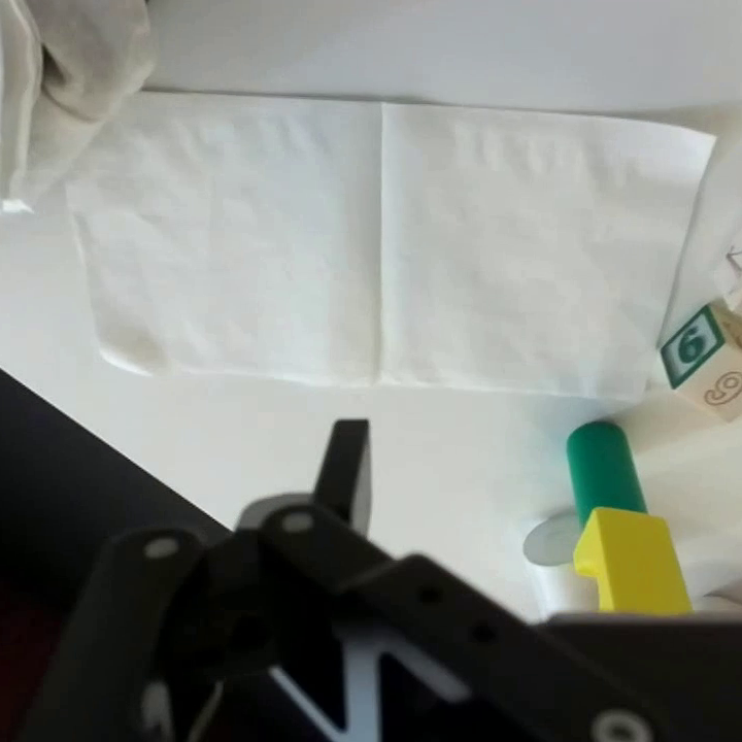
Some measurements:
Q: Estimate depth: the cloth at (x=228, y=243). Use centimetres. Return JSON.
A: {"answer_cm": 30.8}
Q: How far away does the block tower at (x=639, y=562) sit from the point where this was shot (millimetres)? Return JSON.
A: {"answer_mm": 284}
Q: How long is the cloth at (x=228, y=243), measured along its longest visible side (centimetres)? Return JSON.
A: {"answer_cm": 24.3}
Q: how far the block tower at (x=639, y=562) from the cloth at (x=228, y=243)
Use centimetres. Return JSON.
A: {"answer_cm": 20.4}
